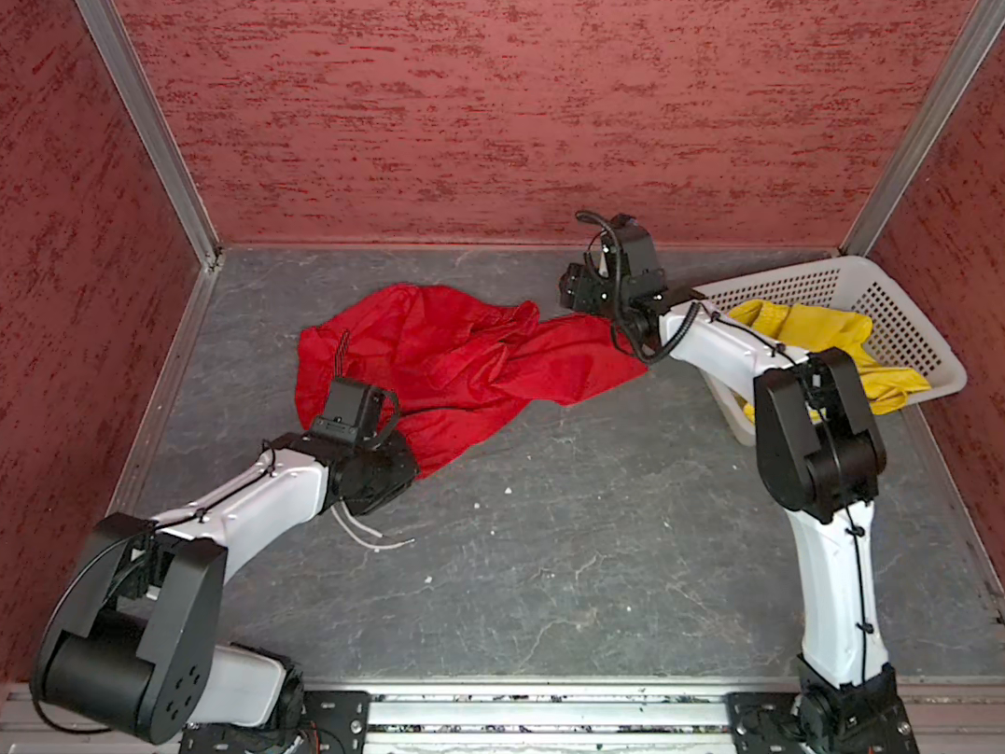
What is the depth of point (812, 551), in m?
0.628
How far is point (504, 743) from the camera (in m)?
0.748
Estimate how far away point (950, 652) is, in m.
0.818
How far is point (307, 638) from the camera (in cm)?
81.7
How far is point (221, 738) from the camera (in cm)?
73.9
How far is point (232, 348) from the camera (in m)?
1.094
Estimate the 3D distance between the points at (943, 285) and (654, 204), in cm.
46.3
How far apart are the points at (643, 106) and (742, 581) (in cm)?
69.2
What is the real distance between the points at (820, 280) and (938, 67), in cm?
35.1
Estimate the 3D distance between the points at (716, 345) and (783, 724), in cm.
43.9
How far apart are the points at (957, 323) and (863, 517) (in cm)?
56.2
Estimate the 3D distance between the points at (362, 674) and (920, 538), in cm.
74.7
